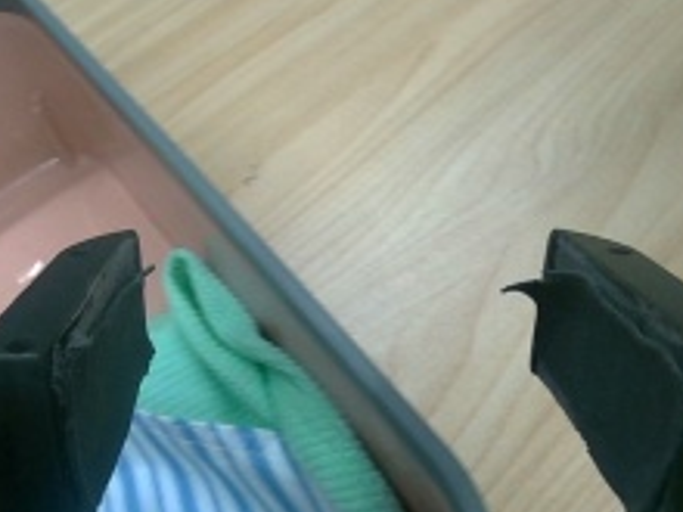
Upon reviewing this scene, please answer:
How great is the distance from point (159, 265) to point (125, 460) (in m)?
0.093

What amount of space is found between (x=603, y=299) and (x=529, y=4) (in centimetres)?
25.9

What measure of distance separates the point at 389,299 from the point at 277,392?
79 millimetres

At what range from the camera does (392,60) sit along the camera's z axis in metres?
0.309

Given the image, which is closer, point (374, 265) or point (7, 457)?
point (7, 457)

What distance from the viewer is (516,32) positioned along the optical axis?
308mm

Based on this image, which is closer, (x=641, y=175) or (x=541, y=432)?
(x=541, y=432)

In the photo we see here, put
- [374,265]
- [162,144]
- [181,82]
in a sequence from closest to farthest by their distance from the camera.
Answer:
[162,144] < [374,265] < [181,82]

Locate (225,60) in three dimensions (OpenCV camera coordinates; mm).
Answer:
(-56, -93, 323)

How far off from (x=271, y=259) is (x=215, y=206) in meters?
0.021

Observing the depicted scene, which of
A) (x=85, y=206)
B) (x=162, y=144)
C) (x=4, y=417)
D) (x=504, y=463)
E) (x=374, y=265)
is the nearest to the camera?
(x=4, y=417)

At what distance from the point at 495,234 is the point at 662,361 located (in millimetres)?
180

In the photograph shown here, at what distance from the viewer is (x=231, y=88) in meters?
0.313

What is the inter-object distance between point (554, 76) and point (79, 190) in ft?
0.680

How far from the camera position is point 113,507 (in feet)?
0.604

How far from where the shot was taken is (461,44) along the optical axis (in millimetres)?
308

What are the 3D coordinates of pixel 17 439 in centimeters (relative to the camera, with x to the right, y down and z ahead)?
(-3.6, 2.0, 7.2)

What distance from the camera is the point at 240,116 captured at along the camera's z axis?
0.303 m

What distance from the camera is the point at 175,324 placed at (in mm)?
205

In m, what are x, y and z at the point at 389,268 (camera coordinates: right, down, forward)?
(0.018, 0.005, 0.254)

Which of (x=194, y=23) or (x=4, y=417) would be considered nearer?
(x=4, y=417)

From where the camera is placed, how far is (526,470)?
0.212m

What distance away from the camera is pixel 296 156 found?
0.944 ft
